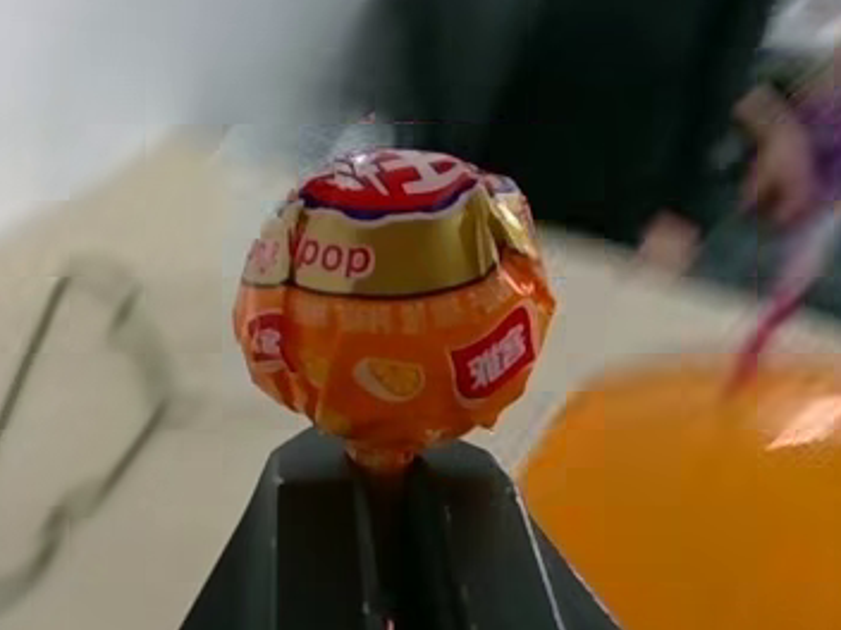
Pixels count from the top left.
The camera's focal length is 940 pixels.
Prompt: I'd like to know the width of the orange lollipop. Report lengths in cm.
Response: 2.6 cm

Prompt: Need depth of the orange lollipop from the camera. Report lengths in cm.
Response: 7.5 cm

